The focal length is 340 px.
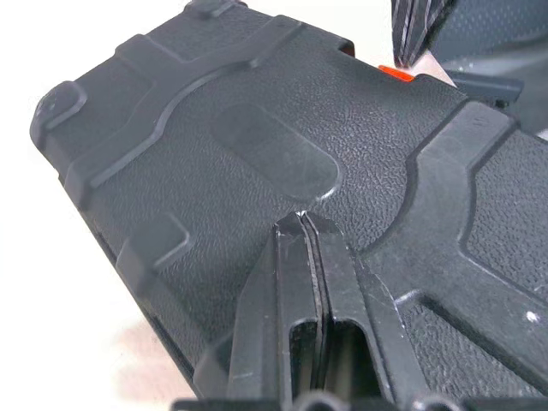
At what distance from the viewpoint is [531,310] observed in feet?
0.29

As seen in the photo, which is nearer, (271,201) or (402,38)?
(271,201)

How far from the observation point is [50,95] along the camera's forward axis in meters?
0.18

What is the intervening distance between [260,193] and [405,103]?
0.233ft

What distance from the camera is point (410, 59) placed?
5.63 inches

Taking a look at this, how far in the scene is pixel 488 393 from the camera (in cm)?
8.2

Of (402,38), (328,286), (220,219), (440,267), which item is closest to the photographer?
(328,286)

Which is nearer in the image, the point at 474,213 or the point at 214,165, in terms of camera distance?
the point at 474,213

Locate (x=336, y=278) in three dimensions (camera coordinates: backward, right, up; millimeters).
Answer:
(-67, 12, -14)

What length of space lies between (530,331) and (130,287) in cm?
12.4

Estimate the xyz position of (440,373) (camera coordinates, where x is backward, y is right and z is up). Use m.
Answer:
(-0.085, 0.042, -0.043)

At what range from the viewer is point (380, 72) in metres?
0.15

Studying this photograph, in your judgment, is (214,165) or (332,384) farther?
(214,165)

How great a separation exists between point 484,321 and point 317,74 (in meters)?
0.12

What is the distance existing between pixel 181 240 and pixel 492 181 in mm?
107

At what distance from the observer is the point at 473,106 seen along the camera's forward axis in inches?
5.20

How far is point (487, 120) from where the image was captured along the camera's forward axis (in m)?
0.13

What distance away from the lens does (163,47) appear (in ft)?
0.61

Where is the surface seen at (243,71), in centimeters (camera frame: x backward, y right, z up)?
(-15.9, -1.4, 6.3)

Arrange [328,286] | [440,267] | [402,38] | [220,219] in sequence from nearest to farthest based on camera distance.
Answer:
[328,286] < [440,267] < [220,219] < [402,38]

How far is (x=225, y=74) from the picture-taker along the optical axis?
0.16 meters

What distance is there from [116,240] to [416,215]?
0.11m

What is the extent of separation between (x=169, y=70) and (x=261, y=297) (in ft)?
0.48
